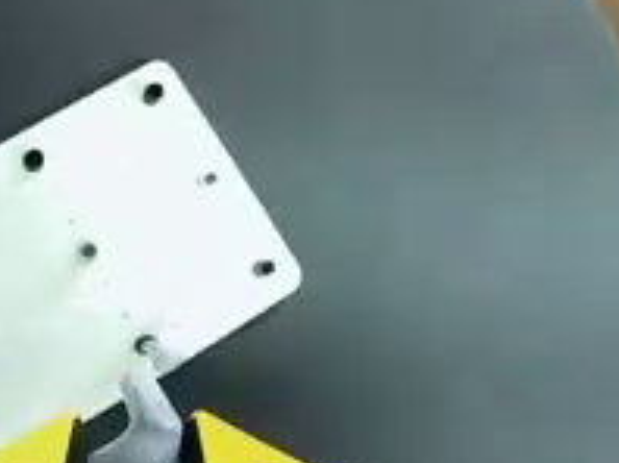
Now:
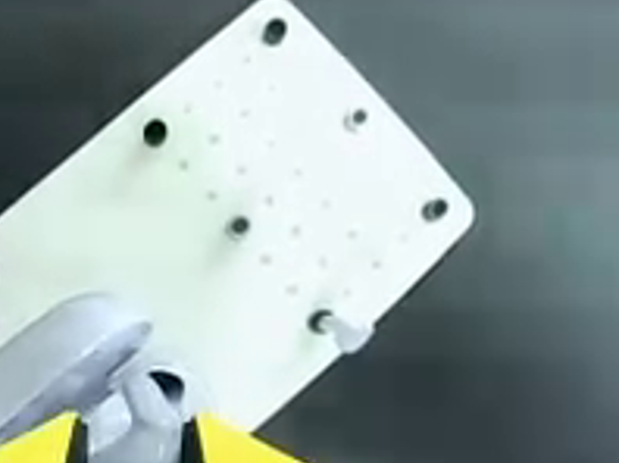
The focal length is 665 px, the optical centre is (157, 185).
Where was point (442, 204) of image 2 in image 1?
[270, 265]
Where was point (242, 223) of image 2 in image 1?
[90, 249]
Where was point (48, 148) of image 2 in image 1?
out of view
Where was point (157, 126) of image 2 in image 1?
[36, 155]
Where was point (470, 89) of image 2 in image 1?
[321, 169]
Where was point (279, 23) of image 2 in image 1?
[158, 87]
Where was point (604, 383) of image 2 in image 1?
[410, 450]
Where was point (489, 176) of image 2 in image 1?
[324, 249]
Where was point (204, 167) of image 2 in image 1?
[70, 197]
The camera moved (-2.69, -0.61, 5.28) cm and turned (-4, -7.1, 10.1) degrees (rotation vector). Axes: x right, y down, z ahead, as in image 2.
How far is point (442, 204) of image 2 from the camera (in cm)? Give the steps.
Same point in image 1: (270, 265)
Lens distortion: too large to triangulate
Estimated depth ≈ 30.8 cm
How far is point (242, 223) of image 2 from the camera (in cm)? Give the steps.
Same point in image 1: (90, 249)
Lens distortion: small
Corrected for the turn = (90, 249) rotated by (4, 7.1, -10.1) degrees = (180, 206)
Shift in x = 180 - 242 = -62 px
Pixels from centre = 180 - 157 = 23 px
Depth = (focal length · move right - pixels from centre · move ahead) / shift = (665 · (-2.69) - 23 · 5.28) / (-62) = (-1788.85 - 121.44) / (-62) = -1910.29 / (-62) = 30.8 cm
